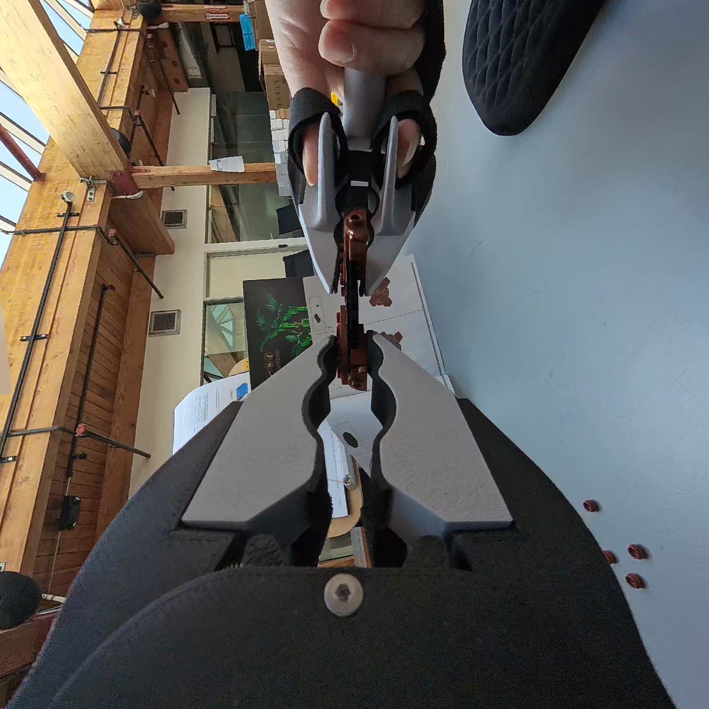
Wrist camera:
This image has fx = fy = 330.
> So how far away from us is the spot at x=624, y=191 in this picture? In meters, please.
around 0.182 m
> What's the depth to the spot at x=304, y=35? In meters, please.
around 0.164 m
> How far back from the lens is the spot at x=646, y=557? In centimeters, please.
around 18.6 cm
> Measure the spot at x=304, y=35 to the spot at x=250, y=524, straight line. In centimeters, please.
around 21.2 cm
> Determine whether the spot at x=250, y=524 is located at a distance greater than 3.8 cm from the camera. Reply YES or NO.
YES
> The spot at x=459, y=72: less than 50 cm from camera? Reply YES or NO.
YES
